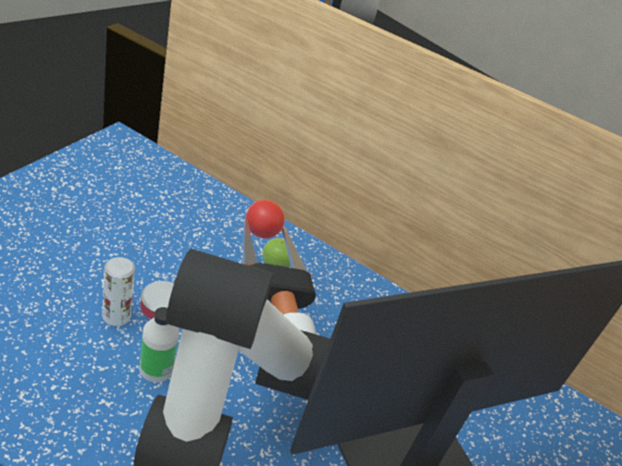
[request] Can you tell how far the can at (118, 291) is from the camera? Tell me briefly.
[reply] 4.0 feet.
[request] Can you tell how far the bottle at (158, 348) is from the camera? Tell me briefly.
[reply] 3.8 feet.
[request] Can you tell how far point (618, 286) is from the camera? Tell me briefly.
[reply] 3.4 feet.
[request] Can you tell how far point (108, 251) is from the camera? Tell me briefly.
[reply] 4.7 feet.
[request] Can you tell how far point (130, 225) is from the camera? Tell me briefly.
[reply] 5.0 feet.
